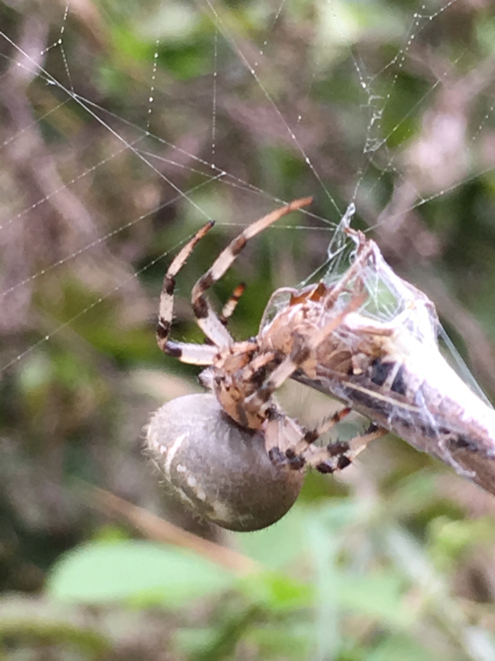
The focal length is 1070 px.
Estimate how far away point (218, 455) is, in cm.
13.8
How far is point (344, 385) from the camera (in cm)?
11.7
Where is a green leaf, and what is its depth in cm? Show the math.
Pixel: (134, 574)
Edges: (51, 574), (234, 575)
Span in the image = √((234 − 51)² + (575 − 574)²) = 183 px
Physical span ≈ 2.8 cm
Distance from the camera = focal length × physical span / span in the image = 1070 × 2.8 / 183 = 16.4 cm
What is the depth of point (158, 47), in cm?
20.1
